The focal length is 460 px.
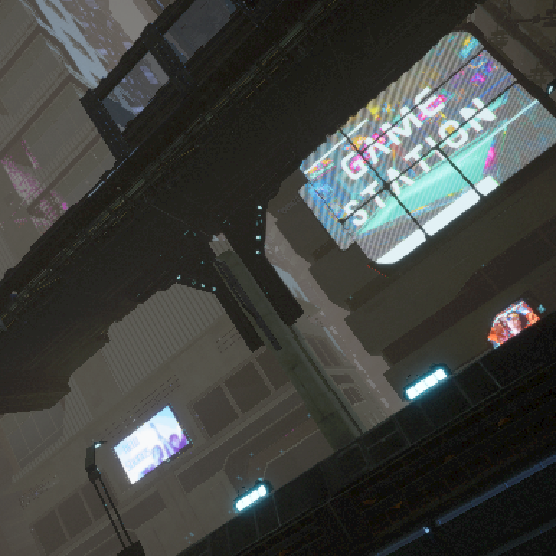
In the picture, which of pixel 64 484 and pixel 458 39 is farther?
pixel 64 484

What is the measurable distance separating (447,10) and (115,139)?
10.9 meters

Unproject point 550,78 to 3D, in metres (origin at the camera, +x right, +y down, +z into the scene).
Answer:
(16.31, -11.73, 29.72)

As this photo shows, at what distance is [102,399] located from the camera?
30557 mm

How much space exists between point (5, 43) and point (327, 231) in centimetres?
3605

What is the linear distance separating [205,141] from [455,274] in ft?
39.6

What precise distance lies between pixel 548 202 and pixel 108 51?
66127mm

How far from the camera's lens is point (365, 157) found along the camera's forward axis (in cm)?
2198

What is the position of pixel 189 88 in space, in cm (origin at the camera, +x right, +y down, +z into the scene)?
(-246, -510, 1325)

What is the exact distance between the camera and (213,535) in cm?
1163

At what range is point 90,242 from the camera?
47.9ft

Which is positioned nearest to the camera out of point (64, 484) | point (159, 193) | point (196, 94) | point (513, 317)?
point (196, 94)

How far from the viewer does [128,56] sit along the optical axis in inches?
584

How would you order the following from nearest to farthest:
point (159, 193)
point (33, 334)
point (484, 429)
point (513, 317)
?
point (484, 429)
point (159, 193)
point (33, 334)
point (513, 317)

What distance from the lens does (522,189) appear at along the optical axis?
19.7 m

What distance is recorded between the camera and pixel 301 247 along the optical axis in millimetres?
22591

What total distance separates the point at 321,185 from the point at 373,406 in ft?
59.0

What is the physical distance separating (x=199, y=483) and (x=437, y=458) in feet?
68.9

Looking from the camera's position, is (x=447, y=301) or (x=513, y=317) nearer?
(x=513, y=317)

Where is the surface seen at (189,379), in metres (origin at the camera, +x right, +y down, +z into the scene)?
(-5.63, 6.50, 28.42)

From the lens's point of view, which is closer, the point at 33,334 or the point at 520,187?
the point at 33,334

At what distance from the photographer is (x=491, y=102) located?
805 inches

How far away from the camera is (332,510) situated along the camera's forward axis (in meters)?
10.2
